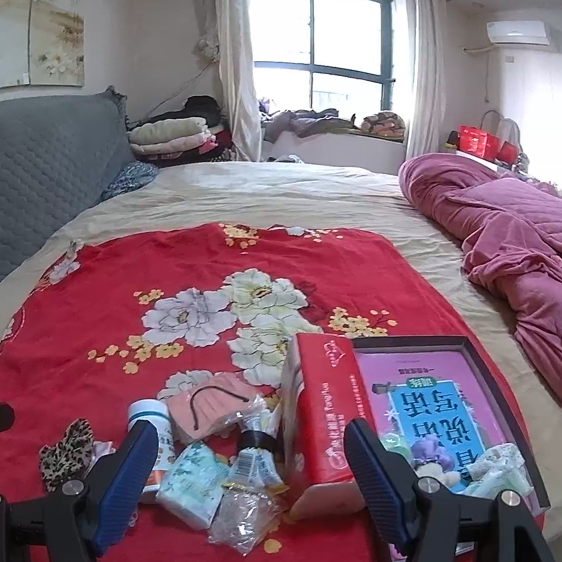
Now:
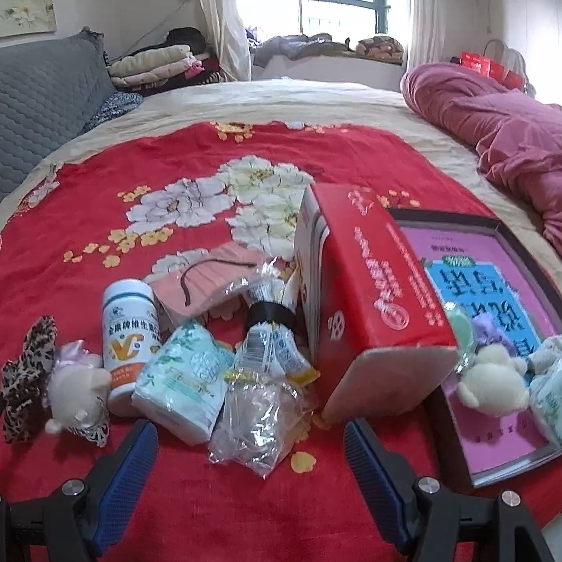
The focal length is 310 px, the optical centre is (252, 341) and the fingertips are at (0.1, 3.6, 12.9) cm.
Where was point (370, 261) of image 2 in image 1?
[330, 414]
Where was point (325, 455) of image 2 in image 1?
[288, 542]
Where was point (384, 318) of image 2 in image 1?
[331, 462]
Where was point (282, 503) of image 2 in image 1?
out of view
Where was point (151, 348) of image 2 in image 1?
[168, 459]
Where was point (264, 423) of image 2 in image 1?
[246, 521]
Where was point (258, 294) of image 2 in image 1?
[249, 424]
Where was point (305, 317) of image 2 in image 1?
[283, 441]
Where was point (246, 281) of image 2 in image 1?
[241, 414]
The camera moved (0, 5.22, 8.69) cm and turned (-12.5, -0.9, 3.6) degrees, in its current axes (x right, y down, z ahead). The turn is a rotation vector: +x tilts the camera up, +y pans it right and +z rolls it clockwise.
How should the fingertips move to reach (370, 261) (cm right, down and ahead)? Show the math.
Match in image 1: (330, 414)
Lens distortion: too large to triangulate
Estimated depth ≈ 18.0 cm
Right of the camera ≈ 7.4 cm
Down from the camera ≈ -5.0 cm
From the fingertips = (right, down, depth) − fingertips = (7.4, -5.0, 18.0) − (0.1, 3.6, 12.9) = (7.3, -8.6, 5.1) cm
Would the fingertips close on that exact spot? no
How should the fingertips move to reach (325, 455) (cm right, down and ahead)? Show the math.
Match in image 1: (288, 542)
Lens distortion: too large to triangulate
Estimated depth ≈ 18.2 cm
Right of the camera ≈ 4.6 cm
Down from the camera ≈ 7.2 cm
From the fingertips = (right, down, depth) − fingertips = (4.6, 7.2, 18.2) − (0.1, 3.6, 12.9) = (4.5, 3.6, 5.3) cm
Would the fingertips close on that exact spot? no
